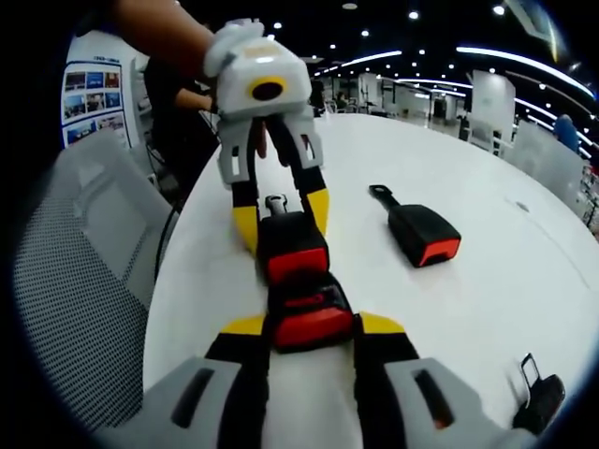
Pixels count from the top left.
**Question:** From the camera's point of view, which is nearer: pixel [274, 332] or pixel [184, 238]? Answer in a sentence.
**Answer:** Looking at pixel [274, 332] and pixel [184, 238], what sits nearer the lens is pixel [274, 332].

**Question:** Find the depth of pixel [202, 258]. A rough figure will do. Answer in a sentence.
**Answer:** From the lens, pixel [202, 258] is about 0.18 meters away.

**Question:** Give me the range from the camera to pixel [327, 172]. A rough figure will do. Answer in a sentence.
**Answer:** From where the picture was taken, pixel [327, 172] is about 0.33 meters away.

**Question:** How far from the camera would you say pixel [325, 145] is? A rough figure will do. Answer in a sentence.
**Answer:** Pixel [325, 145] has a depth from the camera of 0.50 meters.

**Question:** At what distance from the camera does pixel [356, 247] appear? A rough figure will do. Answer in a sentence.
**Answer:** Seen from the camera, pixel [356, 247] lies at a depth of 0.18 meters.

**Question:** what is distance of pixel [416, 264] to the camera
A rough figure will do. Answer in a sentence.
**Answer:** The depth of pixel [416, 264] is 0.15 meters.

